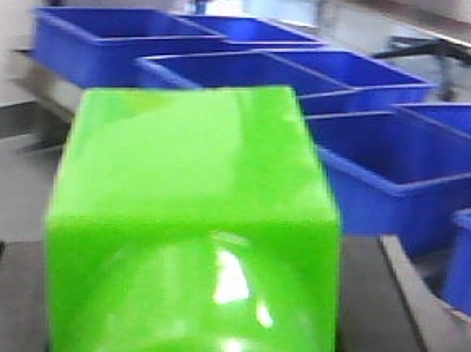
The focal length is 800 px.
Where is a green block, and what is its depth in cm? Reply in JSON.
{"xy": [192, 198], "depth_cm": 8.7}
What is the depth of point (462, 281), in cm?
114.4
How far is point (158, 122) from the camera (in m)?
0.110
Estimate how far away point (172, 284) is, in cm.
8.0
